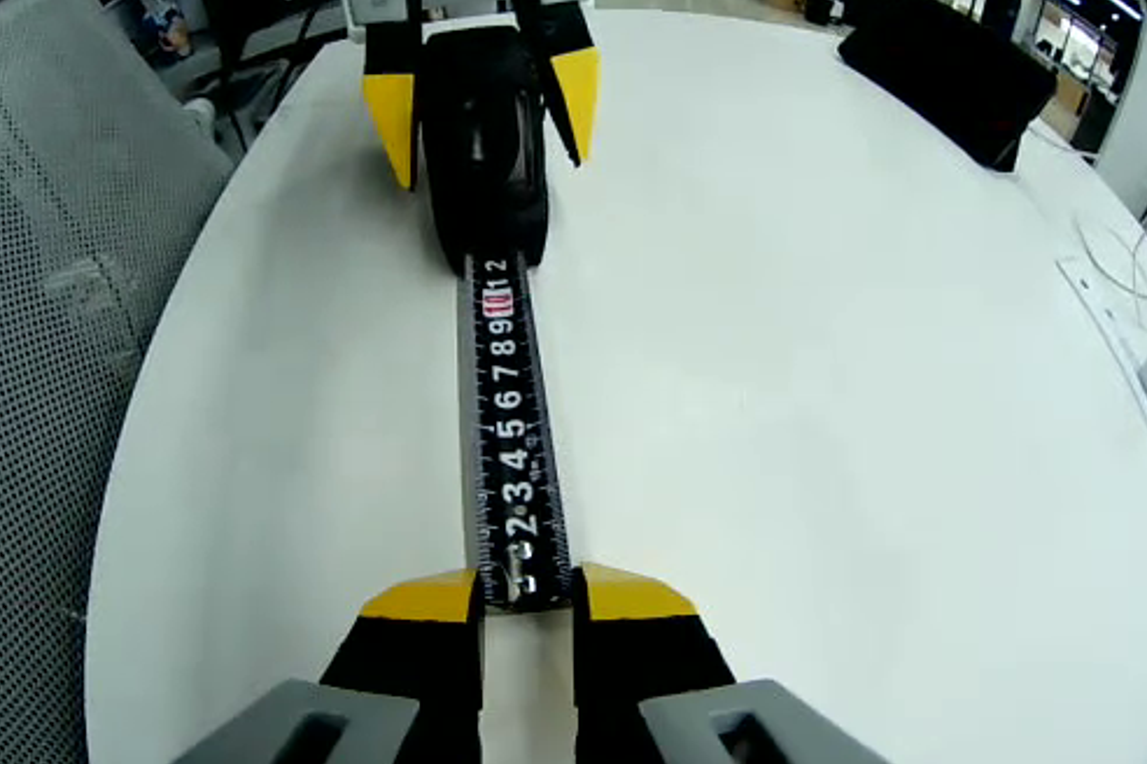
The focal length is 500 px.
How much jaw opening does the tape measure require?
Answer: about 0.022 m
